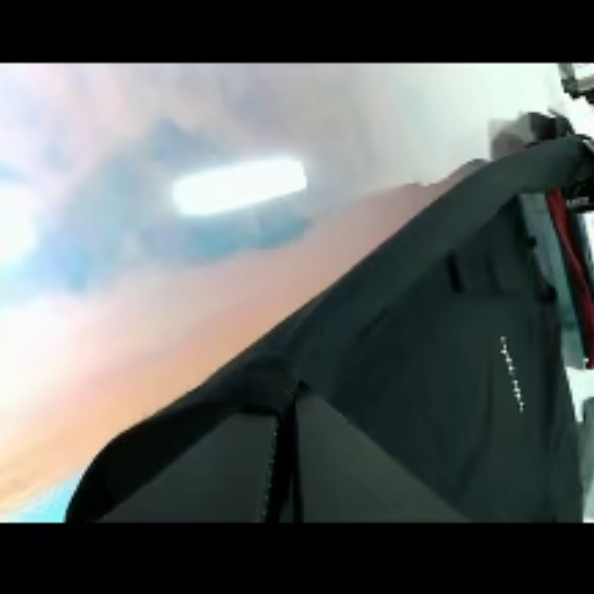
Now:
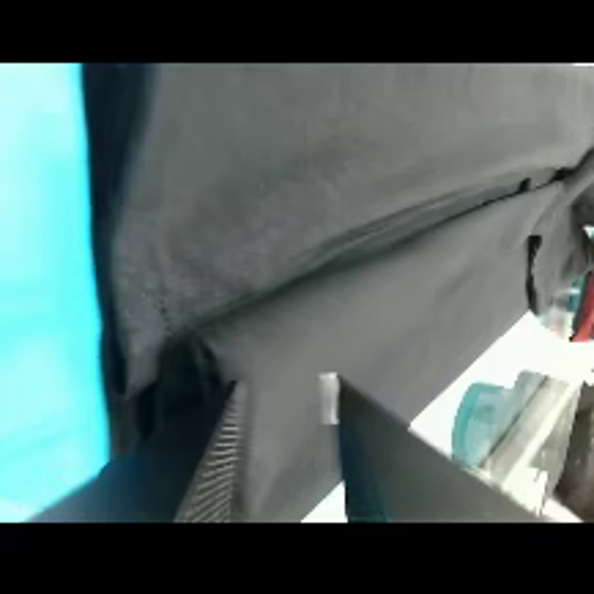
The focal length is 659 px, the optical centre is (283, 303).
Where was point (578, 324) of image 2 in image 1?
[591, 356]
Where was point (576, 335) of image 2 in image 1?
[593, 366]
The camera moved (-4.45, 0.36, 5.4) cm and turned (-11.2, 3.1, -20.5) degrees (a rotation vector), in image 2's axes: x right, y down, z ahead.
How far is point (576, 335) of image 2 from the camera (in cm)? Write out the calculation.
Match in image 1: (593, 366)
Lens distortion: small
Without the rotation = (593, 366) rotated by (11.2, -3.1, 20.5) degrees = (529, 334)
Parallax in x = 529 − 576 = -47 px
Pixels from centre = 529 − 283 = 246 px
Depth = (focal length × move right − pixels from centre × move ahead) ÷ parallax = (659 × (-4.45) − 246 × 5.4) ÷ (-47) = (-2932.55 − 1328.4) ÷ (-47) = -4260.95 ÷ (-47) = 90.7 cm
